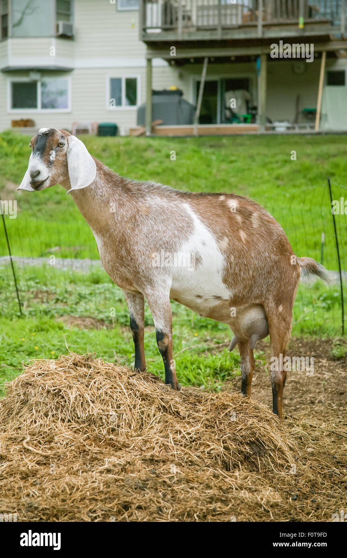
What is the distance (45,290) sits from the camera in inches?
325

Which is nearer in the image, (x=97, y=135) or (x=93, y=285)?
(x=93, y=285)

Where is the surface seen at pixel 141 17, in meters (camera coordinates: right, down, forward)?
(-1.04, -8.66, 18.44)

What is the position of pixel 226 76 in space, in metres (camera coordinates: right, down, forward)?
(1.93, -7.44, 20.39)

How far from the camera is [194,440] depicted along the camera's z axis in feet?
12.1

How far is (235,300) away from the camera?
169 inches

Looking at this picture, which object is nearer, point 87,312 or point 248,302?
point 248,302

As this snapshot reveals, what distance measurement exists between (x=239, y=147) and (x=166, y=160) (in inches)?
98.0

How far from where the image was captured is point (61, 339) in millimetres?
6355

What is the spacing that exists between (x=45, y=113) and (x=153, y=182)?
18362mm

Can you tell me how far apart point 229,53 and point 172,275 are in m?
16.4

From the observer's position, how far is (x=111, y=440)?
3.61 meters

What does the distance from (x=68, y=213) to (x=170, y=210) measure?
9.38 meters

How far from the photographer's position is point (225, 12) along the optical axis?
1842 cm

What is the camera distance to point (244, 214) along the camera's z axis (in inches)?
175

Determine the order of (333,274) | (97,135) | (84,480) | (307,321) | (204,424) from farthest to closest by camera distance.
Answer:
(97,135) > (307,321) > (333,274) > (204,424) > (84,480)

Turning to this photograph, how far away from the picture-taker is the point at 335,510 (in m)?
3.38

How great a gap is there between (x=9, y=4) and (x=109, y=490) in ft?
72.6

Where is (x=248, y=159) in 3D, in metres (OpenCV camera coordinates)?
(2.09, -3.33, 15.54)

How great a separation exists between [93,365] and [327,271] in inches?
85.6

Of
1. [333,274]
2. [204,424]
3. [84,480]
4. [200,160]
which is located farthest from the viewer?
[200,160]

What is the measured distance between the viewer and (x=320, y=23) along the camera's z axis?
17734mm

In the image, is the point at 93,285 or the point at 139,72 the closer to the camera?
the point at 93,285
